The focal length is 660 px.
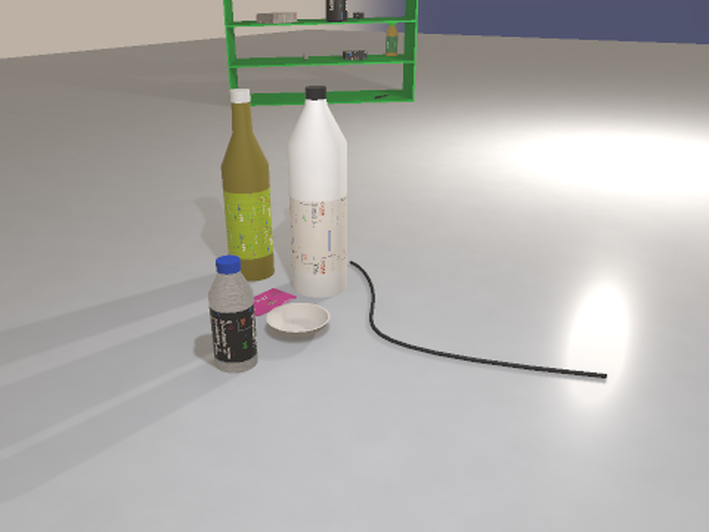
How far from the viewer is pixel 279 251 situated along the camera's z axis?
1.21 meters

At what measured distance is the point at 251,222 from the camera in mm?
1048

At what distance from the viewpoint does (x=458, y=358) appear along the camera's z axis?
0.86 meters

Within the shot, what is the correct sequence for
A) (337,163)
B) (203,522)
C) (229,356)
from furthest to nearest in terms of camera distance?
(337,163)
(229,356)
(203,522)

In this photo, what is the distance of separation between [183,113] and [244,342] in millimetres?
1919

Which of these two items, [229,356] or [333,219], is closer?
[229,356]

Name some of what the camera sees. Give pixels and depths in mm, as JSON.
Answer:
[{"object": "bowl", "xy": [297, 319], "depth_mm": 953}, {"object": "bottle", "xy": [318, 200], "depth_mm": 970}]

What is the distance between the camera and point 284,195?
152.9 cm

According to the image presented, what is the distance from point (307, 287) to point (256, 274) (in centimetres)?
10.7

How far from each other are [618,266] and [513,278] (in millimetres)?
190

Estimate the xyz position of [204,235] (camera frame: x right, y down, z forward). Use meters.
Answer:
(-0.295, -0.060, 1.287)

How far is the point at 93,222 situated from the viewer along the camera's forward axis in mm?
1363

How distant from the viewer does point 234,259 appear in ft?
2.62

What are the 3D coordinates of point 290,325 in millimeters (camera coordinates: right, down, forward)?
(-92, 85, 936)

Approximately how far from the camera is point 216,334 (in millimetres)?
812

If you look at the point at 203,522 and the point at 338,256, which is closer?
the point at 203,522

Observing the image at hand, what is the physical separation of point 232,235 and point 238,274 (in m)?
0.28

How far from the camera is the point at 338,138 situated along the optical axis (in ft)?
3.15
